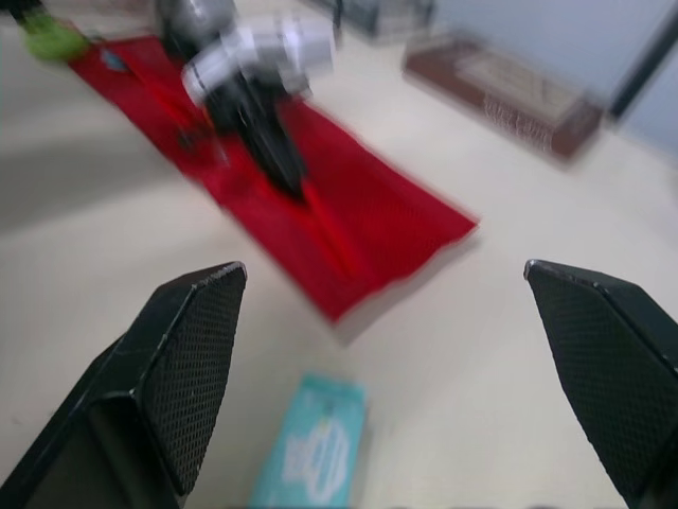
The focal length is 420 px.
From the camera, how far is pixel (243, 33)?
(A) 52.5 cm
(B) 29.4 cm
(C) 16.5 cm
B

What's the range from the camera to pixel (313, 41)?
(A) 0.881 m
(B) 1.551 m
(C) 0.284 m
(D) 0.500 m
C

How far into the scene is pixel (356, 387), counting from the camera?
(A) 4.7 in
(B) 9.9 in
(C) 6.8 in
B

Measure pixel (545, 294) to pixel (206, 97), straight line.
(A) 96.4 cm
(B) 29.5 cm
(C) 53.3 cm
B

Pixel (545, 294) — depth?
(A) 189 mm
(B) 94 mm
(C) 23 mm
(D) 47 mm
B

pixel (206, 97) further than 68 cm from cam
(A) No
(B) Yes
A

